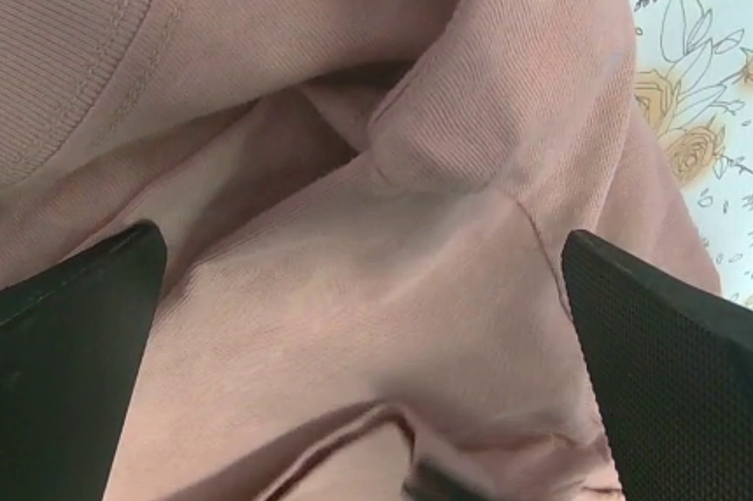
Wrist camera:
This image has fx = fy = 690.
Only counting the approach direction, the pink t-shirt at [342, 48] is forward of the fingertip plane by 2.2 cm.
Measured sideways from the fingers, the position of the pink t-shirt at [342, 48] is 0.3 cm left.
